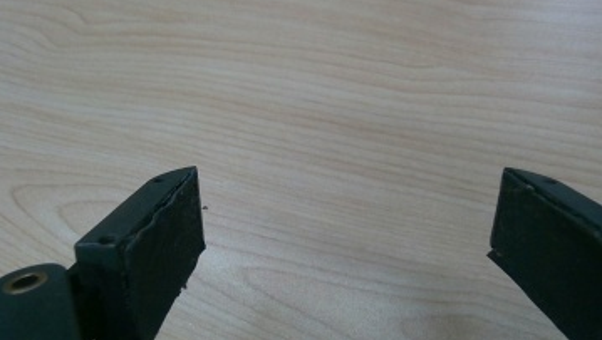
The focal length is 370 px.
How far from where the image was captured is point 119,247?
0.06m

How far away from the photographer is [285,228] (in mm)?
144

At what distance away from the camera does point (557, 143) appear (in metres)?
0.15

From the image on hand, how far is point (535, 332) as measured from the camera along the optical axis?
0.11m

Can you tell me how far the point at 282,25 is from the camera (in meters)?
0.22

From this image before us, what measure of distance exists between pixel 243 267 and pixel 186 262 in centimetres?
4.9

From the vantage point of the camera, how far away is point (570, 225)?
0.223ft

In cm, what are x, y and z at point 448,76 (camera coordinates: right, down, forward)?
(7.5, -4.8, 18.1)

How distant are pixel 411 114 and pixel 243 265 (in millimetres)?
101

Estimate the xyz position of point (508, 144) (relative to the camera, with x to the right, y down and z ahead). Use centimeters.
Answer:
(9.0, -1.1, 15.4)

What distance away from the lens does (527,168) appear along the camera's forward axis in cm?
14.7

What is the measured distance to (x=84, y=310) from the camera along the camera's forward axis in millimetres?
66

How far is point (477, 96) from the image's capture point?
0.17m

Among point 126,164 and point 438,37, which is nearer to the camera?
point 126,164

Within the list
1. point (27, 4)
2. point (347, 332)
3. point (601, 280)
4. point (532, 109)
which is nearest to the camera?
point (601, 280)

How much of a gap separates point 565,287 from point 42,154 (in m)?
0.21

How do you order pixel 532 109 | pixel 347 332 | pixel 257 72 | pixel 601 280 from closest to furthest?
pixel 601 280, pixel 347 332, pixel 532 109, pixel 257 72

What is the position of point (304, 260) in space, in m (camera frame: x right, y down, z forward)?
(0.001, 0.033, 0.136)

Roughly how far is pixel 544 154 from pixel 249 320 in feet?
0.45

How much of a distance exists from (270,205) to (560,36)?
0.590 ft

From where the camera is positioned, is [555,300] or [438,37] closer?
[555,300]

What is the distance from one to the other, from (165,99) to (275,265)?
11.1 cm
